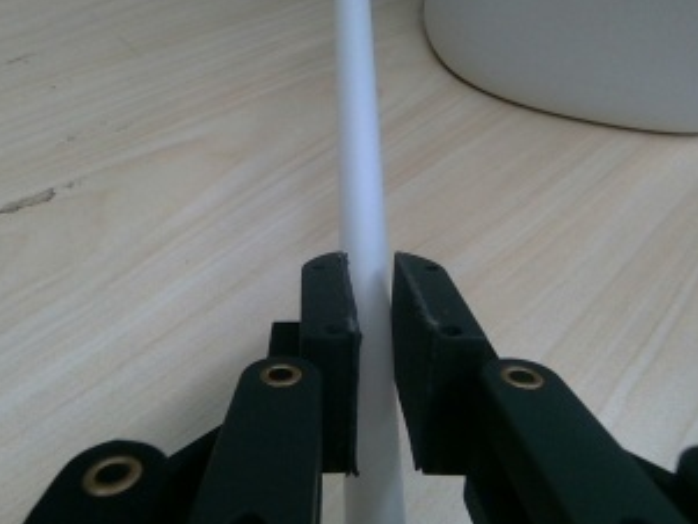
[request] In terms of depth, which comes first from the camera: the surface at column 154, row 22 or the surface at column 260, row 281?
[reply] It looks like the surface at column 260, row 281 is nearer.
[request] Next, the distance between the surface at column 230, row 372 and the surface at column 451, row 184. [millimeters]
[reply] My estimate is 118 mm.
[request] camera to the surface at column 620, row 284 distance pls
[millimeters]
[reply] The surface at column 620, row 284 sits about 193 mm away.
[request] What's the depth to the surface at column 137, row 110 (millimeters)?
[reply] Its depth is about 205 mm.
